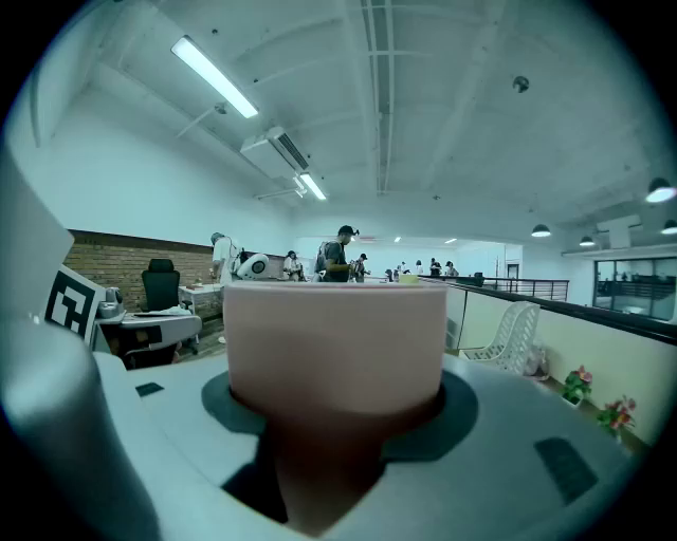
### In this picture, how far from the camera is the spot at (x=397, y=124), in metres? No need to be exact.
2.02 m

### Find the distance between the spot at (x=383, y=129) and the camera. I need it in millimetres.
2152 mm

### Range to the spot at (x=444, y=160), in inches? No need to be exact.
106 in

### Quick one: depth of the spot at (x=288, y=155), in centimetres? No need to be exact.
216 cm

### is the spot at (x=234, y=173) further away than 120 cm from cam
Yes

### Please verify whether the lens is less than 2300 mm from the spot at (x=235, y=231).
No

